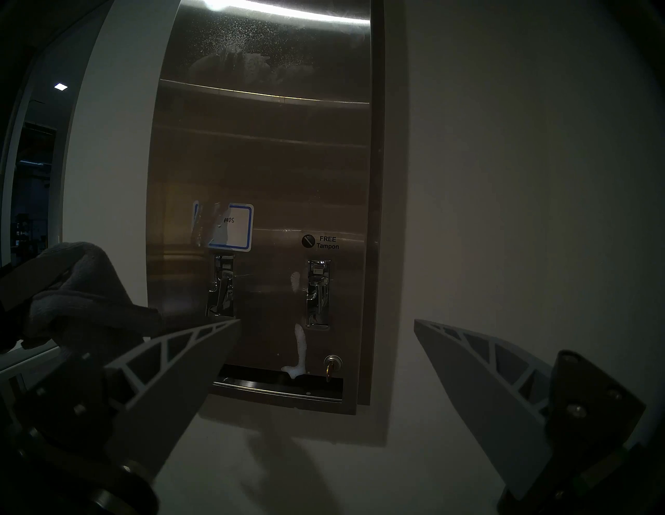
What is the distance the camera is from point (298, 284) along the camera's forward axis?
309 millimetres

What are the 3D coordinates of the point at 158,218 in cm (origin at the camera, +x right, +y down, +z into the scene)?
(-23.2, -5.0, 32.4)

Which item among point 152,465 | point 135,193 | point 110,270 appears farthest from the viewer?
point 135,193

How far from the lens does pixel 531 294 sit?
33.1 cm

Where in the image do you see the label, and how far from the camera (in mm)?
(232,226), 313 mm

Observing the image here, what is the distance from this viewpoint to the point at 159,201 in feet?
1.056

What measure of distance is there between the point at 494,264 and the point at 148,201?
49.1 cm

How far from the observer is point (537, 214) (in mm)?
322

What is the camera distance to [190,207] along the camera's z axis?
31.7cm

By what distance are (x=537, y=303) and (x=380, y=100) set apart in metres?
0.358

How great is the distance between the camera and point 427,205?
340 millimetres

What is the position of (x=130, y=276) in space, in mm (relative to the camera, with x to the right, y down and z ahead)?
(-340, 36, 395)

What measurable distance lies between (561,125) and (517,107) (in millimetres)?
79

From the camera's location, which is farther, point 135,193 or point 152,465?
point 135,193

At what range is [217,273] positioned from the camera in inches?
12.60

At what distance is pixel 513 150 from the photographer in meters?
0.320

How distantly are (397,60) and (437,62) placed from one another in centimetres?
5.9

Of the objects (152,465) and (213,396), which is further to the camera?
(213,396)
